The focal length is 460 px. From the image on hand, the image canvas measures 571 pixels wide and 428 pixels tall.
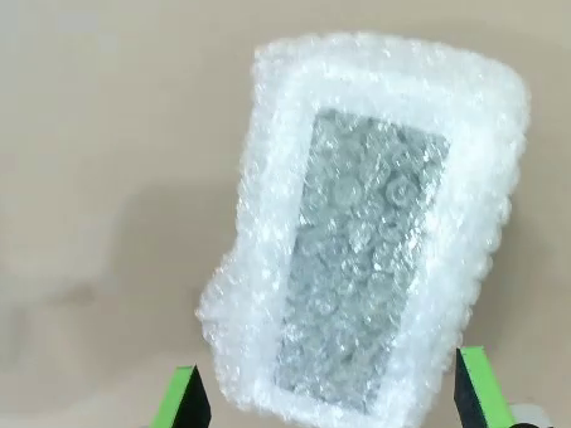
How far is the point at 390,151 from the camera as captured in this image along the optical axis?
0.130 metres

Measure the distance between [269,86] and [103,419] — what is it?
0.804 feet

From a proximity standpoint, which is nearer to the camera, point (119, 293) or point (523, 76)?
point (523, 76)

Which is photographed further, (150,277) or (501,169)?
(150,277)

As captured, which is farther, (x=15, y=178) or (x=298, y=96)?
(x=15, y=178)

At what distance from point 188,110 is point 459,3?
0.135 m

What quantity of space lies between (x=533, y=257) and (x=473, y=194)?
0.090 metres

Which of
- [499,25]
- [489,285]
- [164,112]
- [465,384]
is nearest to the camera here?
[465,384]

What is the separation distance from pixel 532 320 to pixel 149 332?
0.202 meters

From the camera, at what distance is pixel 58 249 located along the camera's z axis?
9.83 inches

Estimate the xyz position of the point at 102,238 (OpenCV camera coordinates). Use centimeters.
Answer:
(-10.1, 1.3, 24.0)

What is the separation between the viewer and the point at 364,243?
14.1 centimetres

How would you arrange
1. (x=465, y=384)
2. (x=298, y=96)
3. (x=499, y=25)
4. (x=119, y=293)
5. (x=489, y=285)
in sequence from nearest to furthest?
1. (x=465, y=384)
2. (x=298, y=96)
3. (x=499, y=25)
4. (x=489, y=285)
5. (x=119, y=293)

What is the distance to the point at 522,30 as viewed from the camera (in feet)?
0.565

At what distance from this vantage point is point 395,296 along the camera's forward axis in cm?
14.3

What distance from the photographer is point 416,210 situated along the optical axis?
0.132 metres

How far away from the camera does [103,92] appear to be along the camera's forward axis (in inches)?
8.87

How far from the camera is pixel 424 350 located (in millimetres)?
146

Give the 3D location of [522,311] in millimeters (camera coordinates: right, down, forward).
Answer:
(112, 45, 193)

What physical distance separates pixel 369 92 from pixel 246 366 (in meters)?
0.112

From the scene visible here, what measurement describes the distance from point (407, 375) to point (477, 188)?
2.82 inches

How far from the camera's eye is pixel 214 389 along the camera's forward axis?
240mm

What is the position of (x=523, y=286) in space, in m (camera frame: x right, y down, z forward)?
(0.110, 0.033, 0.191)
